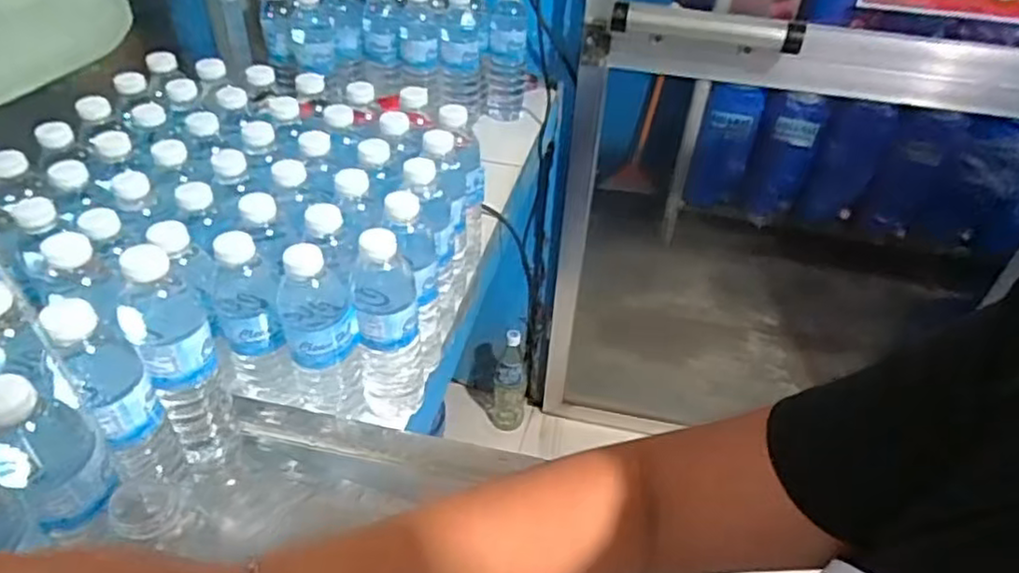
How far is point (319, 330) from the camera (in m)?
0.60
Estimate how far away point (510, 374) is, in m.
1.67
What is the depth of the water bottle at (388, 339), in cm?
66.1
